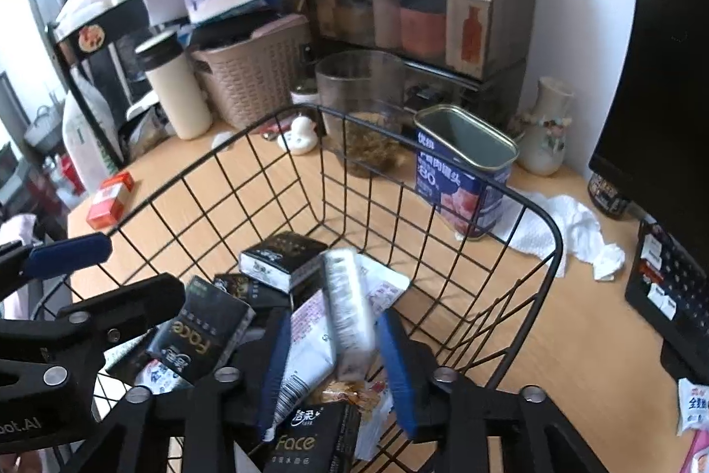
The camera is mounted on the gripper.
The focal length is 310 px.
(1) Picture this frame reflected across its horizontal center line. On which side of the crumpled tissue, left or right, does the black tissue pack land?
Solution: left
(2) If the crumpled tissue were nudged toward the picture's centre line, which way would it travel, left or right?
Solution: left
(3) Would turning the camera left reduce the error in centring the red box at 110,200?
Solution: yes
